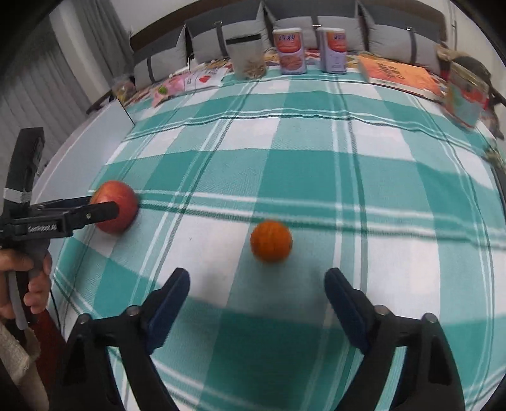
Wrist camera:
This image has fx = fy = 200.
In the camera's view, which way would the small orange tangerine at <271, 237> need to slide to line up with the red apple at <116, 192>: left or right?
Left
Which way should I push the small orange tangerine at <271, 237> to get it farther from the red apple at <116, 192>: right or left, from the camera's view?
Right
